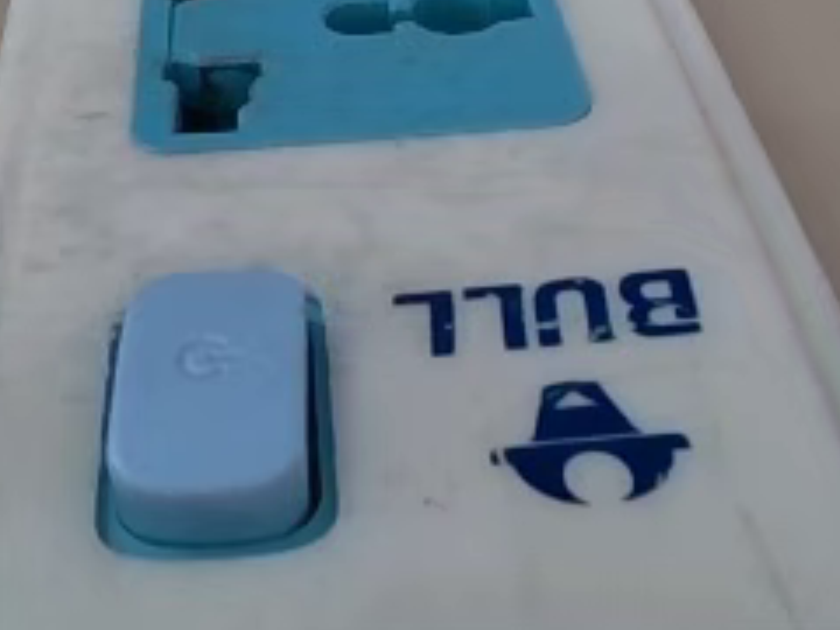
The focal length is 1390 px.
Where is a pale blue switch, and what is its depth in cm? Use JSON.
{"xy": [208, 463], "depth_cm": 7.0}
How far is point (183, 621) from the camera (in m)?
0.07
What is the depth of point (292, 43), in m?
0.10
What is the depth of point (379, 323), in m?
0.08
